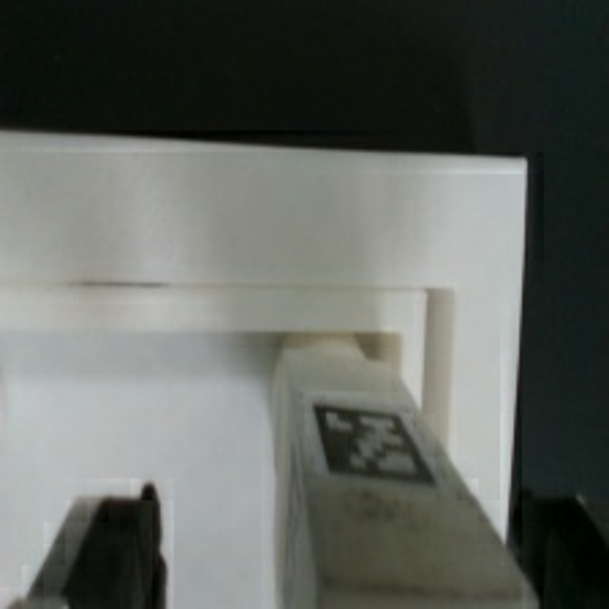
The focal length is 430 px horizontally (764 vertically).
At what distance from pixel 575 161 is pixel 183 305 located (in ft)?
0.437

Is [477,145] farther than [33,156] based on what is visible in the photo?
Yes

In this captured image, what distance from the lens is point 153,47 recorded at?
129mm

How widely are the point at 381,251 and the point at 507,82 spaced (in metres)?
0.063

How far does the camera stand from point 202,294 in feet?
0.365

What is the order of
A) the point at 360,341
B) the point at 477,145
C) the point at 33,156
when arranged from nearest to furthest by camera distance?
1. the point at 33,156
2. the point at 360,341
3. the point at 477,145

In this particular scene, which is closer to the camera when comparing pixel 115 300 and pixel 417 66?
pixel 115 300

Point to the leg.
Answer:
(362, 449)

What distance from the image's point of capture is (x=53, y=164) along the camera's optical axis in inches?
4.05

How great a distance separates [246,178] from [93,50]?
0.183 ft

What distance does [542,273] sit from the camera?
152 millimetres

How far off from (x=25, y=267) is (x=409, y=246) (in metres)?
0.097

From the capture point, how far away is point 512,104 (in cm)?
14.4

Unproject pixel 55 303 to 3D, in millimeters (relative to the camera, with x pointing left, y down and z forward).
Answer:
(63, 0, 107)

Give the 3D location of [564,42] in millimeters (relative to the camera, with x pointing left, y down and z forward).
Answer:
(-86, -49, 144)

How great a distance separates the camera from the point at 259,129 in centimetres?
13.5

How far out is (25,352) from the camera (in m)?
0.130

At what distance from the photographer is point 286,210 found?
11.1 centimetres
